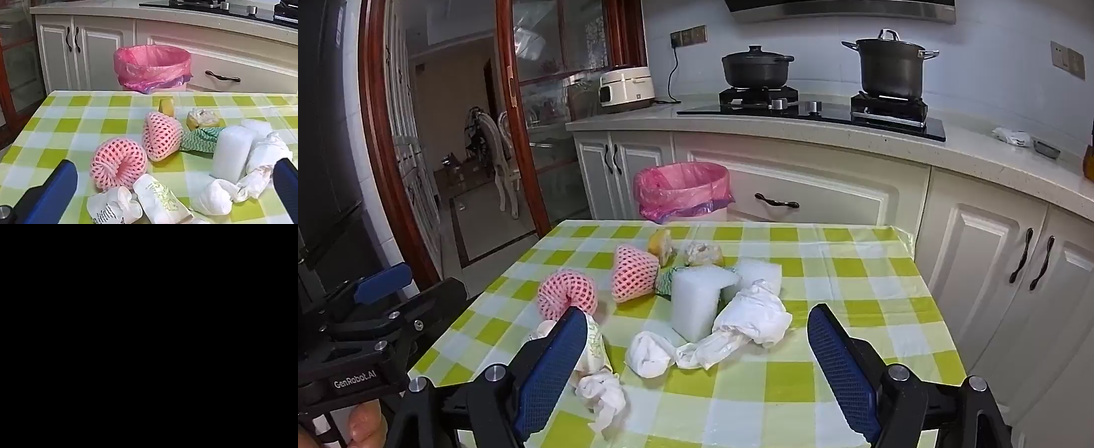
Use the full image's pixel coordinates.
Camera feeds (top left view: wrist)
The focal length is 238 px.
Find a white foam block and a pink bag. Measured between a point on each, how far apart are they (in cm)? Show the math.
White foam block: at (232, 156), depth: about 36.8 cm
Pink bag: at (153, 67), depth: about 65.7 cm
Gap across the image: about 23.2 cm
Depth gap = 65.7 - 36.8 = 28.9 cm
Straight-line distance = sqrt(gap across the image^2 + depth gap^2) = sqrt(23.2^2 + 28.9^2) = 37.1 cm
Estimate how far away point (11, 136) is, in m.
1.334
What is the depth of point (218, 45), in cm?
79.2
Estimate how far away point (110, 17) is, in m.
0.946
